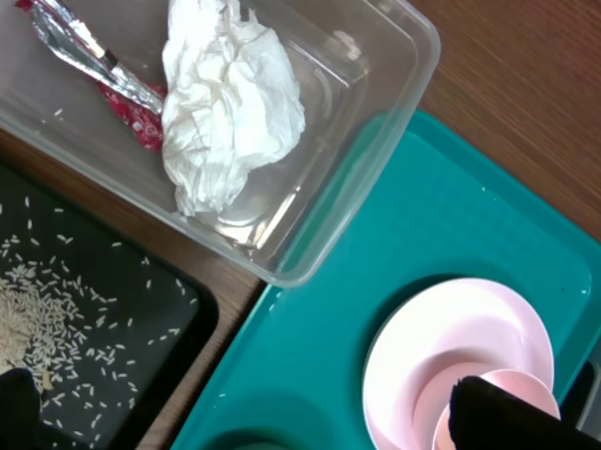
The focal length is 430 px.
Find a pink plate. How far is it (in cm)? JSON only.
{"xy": [468, 321], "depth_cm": 38.5}
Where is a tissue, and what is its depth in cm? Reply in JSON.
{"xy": [232, 108], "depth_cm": 29.4}
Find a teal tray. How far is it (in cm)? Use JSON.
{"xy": [451, 221], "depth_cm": 38.5}
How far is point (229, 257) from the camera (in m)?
0.321
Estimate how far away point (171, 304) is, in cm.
34.1
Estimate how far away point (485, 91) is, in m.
0.387
